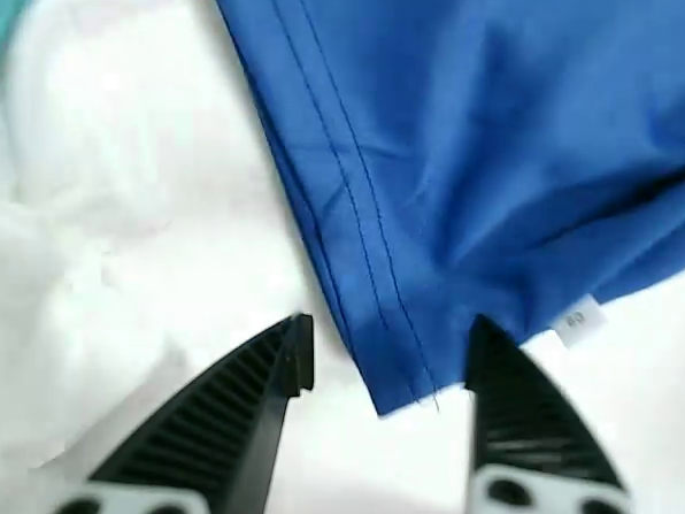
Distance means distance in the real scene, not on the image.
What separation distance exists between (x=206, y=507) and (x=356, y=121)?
106 mm

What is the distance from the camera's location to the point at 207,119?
14.7 centimetres

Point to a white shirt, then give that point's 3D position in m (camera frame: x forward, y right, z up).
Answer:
(76, 244), at (0.158, -0.081, 0.004)

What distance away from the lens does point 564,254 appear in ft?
0.517

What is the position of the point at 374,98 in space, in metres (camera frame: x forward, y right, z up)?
(0.144, 0.009, 0.044)

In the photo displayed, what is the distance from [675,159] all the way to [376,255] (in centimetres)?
9.0

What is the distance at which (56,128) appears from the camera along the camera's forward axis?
0.462 feet

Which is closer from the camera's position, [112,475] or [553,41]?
[112,475]

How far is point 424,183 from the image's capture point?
0.151m

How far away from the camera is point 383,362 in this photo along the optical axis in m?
0.171

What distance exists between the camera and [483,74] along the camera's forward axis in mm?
143

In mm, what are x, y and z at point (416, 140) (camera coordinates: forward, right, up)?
(148, 21, 33)

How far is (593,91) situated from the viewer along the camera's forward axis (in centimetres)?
14.5

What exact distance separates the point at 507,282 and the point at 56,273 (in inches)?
5.52

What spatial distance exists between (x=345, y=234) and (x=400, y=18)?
60 millimetres

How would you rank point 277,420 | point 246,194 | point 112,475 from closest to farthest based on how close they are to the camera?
point 112,475, point 277,420, point 246,194

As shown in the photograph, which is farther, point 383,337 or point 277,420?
point 383,337

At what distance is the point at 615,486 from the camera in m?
0.080
